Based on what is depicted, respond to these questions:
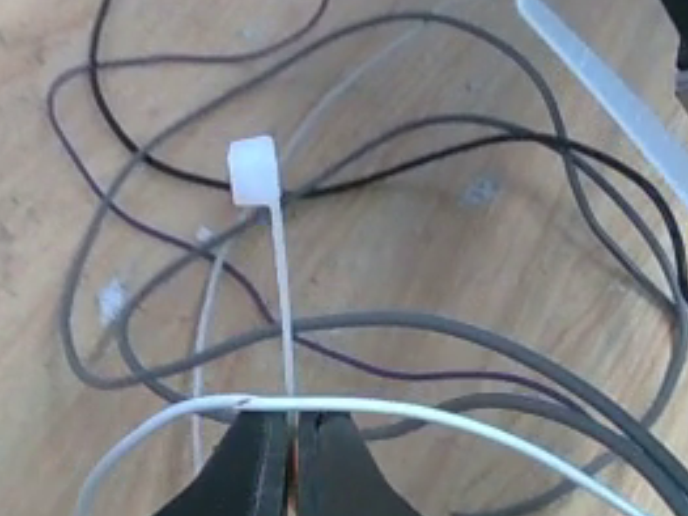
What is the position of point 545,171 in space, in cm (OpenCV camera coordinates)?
(6.2, -2.6, 32.3)

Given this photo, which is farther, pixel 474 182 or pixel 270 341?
pixel 474 182

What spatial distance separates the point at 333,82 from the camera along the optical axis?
34.9cm

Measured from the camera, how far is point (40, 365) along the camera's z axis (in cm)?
28.1

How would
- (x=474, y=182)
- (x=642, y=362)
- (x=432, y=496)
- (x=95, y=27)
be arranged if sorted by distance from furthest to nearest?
1. (x=95, y=27)
2. (x=474, y=182)
3. (x=642, y=362)
4. (x=432, y=496)

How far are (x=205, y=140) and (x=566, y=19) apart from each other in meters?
0.135

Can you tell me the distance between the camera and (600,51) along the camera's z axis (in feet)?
1.165

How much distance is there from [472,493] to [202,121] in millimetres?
154

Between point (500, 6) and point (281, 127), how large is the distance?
0.095 meters

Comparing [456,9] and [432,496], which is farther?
[456,9]

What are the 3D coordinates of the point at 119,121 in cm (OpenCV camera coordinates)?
(-7.5, -4.5, 34.0)

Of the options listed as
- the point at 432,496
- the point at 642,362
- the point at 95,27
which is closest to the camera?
the point at 432,496

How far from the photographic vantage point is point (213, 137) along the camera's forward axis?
0.334m

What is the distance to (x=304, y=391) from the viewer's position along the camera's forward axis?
0.903 feet

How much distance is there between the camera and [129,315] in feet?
0.954

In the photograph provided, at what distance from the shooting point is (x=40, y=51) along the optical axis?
14.28 inches

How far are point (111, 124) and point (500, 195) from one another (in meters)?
0.129

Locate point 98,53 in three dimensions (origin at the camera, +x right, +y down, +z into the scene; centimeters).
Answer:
(-8.7, -7.2, 36.1)

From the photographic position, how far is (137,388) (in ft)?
0.905

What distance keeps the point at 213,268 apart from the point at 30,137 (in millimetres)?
86

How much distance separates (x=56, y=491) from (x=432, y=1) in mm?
218

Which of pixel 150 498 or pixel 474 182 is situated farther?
pixel 474 182

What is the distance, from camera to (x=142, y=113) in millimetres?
342
